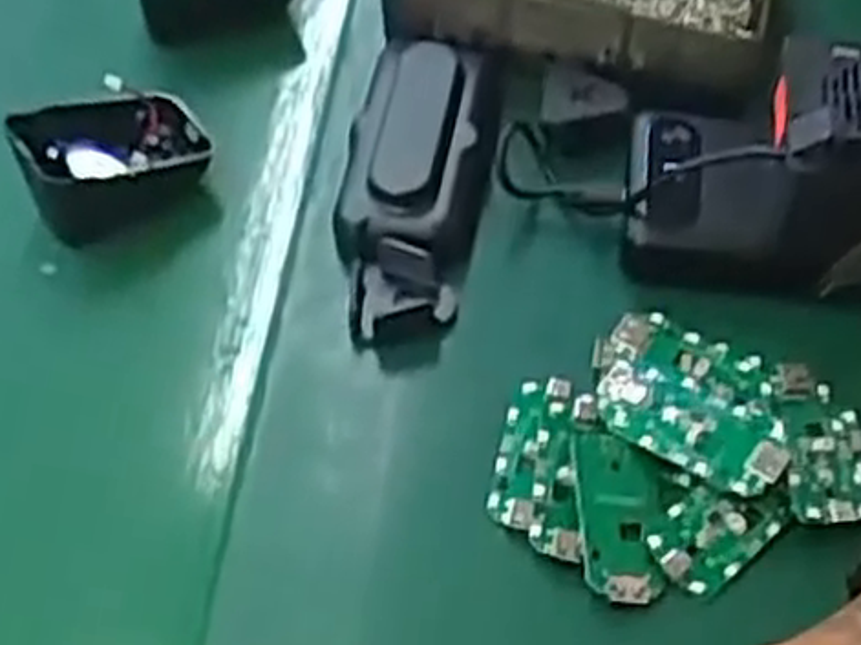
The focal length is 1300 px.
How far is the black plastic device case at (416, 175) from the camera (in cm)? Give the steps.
Edge pixels: (437, 42), (373, 347)
Physical size ≈ 12.2 cm
Size in pixels = sqrt((437 - 373)^2 + (347 - 42)^2) = 312 px
Distance from the camera = focal length * physical size / size in pixels = 1300 * 12.2 / 312 = 50.8 cm
